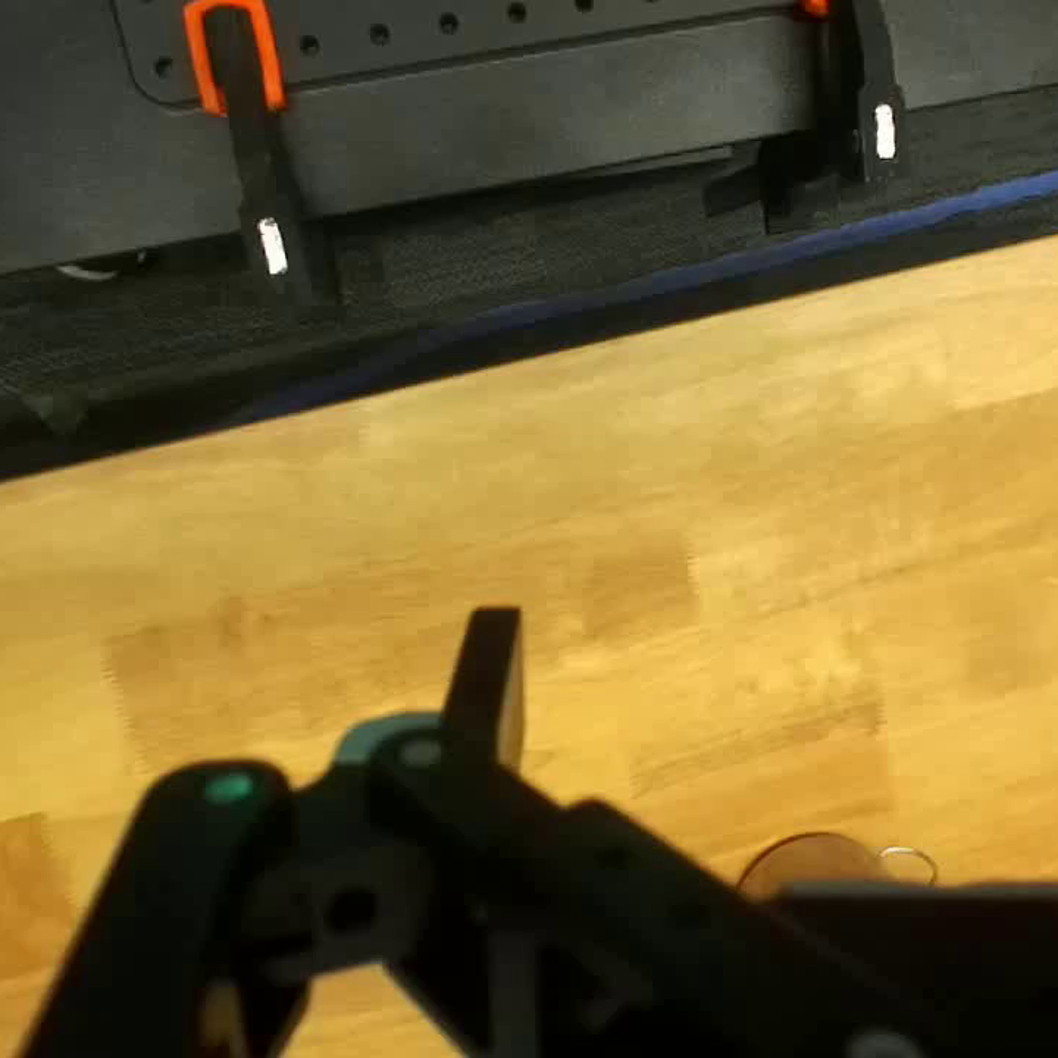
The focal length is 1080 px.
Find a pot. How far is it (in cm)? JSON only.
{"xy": [816, 857], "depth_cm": 54.3}
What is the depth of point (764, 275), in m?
1.35
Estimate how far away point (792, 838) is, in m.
0.55
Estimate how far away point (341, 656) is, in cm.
49.8
